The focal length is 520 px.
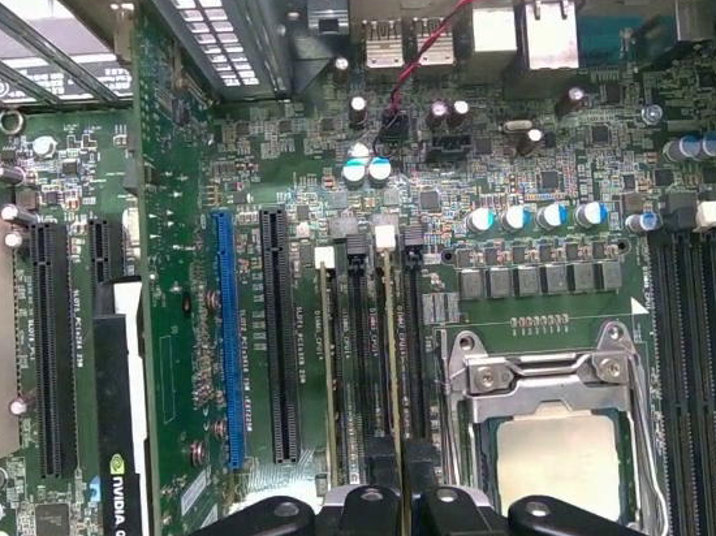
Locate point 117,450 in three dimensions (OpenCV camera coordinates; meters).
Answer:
(-0.056, 0.042, 0.120)

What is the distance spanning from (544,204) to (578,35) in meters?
0.063

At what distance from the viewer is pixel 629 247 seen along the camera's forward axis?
0.632 ft

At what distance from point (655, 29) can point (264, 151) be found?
0.488ft

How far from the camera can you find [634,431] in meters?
0.186

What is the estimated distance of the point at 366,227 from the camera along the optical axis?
0.192m

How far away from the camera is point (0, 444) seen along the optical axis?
0.178 meters

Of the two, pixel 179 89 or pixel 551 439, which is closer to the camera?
pixel 179 89

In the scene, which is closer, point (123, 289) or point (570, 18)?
point (123, 289)

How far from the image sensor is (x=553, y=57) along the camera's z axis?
165 millimetres

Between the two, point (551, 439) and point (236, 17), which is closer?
point (236, 17)

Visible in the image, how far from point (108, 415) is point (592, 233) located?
170mm

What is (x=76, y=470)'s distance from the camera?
18.8cm

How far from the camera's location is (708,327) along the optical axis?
7.47 inches

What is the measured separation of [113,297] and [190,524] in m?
0.064

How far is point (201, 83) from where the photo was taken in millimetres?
168

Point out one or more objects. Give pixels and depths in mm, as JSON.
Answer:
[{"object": "green motherboard", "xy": [537, 151], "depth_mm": 194}, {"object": "processor socket", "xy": [557, 450], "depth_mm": 183}]

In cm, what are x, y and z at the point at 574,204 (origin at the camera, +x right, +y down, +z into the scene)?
(8.2, -2.4, 19.3)
